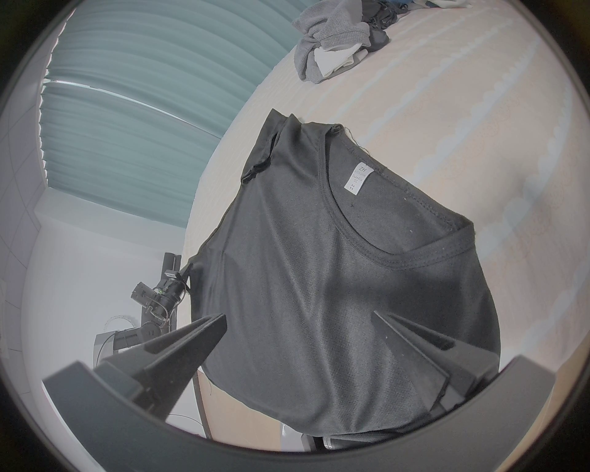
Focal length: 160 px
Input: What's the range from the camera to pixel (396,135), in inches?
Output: 5.0 inches
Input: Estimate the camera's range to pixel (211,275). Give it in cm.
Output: 37.6 centimetres
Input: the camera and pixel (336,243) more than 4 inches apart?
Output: Yes
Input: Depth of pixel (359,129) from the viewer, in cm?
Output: 16.1 centimetres
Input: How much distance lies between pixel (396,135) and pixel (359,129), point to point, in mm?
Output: 49 millimetres
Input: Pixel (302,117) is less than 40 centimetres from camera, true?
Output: Yes
